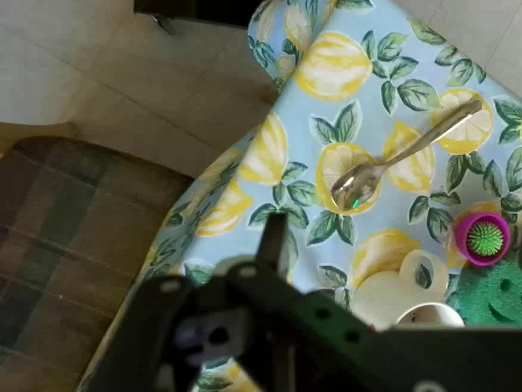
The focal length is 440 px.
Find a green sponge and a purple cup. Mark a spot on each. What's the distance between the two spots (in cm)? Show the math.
Green sponge: at (488, 294), depth ≈ 48.1 cm
Purple cup: at (461, 238), depth ≈ 48.2 cm
Gap in the image plane ≈ 6.8 cm
Depth gap = 48.2 - 48.1 = 0.1 cm
Straight-line distance = √(gap in the image plane² + depth gap²) = √(6.8² + 0.1²) = 6.8 cm
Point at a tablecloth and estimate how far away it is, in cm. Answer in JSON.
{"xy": [383, 124], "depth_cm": 47.2}
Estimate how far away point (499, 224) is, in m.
0.488
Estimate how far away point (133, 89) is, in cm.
107.4
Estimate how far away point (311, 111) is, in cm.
45.0
